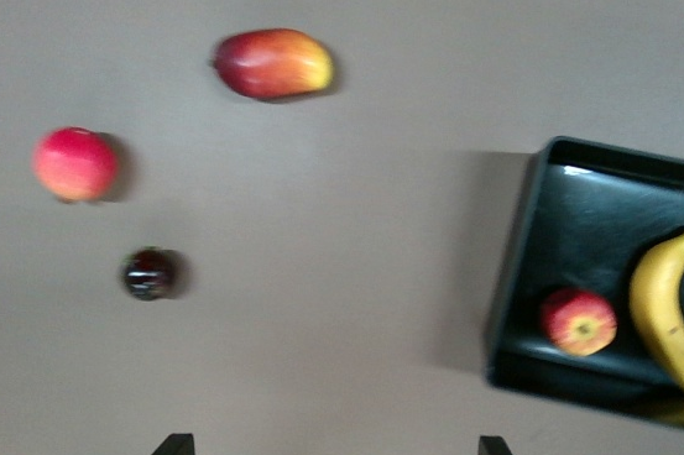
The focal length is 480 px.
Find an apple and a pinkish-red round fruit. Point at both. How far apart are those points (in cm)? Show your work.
Apple: pixel (578, 322), depth ≈ 47.9 cm
Pinkish-red round fruit: pixel (76, 163), depth ≈ 50.8 cm
Difference in the image plane ≈ 54.9 cm
Depth difference = 50.8 − 47.9 = 2.9 cm
Distance = √(difference in the image plane² + depth difference²) = √(54.9² + 2.9²) = 55.0 cm
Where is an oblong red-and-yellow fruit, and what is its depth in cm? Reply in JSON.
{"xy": [272, 63], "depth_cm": 47.0}
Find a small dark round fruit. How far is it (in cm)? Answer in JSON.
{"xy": [150, 275], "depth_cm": 54.2}
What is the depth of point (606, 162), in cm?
47.4
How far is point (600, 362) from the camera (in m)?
0.551
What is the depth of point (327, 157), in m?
0.537
